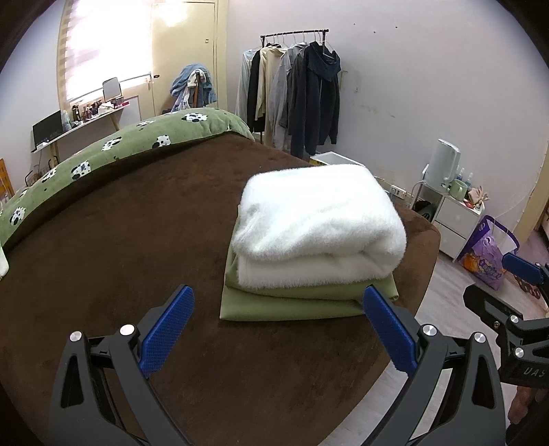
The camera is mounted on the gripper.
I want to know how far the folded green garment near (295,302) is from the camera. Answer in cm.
28.8
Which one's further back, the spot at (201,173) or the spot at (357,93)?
spot at (357,93)
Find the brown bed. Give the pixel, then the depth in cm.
(120,240), 42.5 centimeters
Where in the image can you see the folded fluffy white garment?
(319,223)
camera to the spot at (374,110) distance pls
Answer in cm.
118.2
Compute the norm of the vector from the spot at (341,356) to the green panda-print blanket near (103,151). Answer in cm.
102.7
